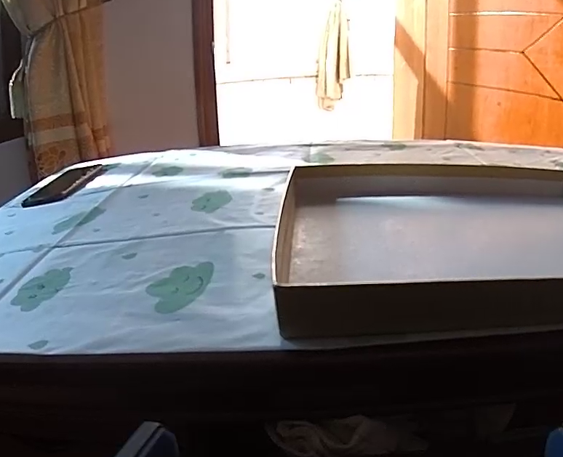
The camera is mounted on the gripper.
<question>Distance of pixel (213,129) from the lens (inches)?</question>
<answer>Approximately 47.4 in.</answer>
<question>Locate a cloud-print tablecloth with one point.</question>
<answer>(97,269)</answer>
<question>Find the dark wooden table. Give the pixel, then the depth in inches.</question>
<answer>(446,378), 7.5 in</answer>
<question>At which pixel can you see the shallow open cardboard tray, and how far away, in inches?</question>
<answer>(300,313), 7.9 in</answer>
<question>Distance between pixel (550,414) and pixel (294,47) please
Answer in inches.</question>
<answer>Approximately 109.8 in.</answer>
